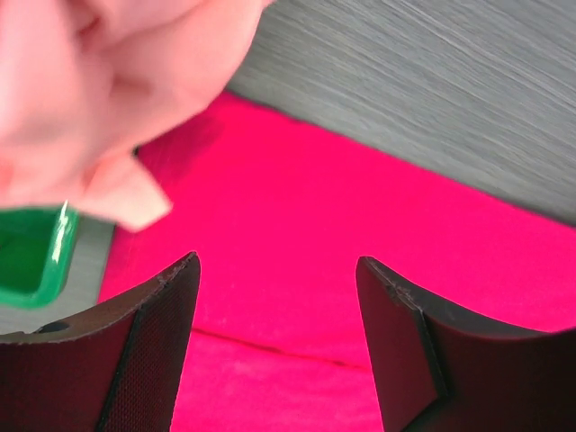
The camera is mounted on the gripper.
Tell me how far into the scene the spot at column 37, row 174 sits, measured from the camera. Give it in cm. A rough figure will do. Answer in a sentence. Measured from the camera, the spot at column 37, row 174 is 13 cm away.
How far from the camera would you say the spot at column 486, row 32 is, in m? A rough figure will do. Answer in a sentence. The depth of the spot at column 486, row 32 is 0.26 m.
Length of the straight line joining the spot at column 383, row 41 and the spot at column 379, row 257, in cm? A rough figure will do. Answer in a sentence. The spot at column 383, row 41 and the spot at column 379, row 257 sit about 17 cm from each other.
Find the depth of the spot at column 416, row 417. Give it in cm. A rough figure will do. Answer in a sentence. The spot at column 416, row 417 is at a depth of 9 cm.
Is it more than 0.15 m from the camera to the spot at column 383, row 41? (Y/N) Y
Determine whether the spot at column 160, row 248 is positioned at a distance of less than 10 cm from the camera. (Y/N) N
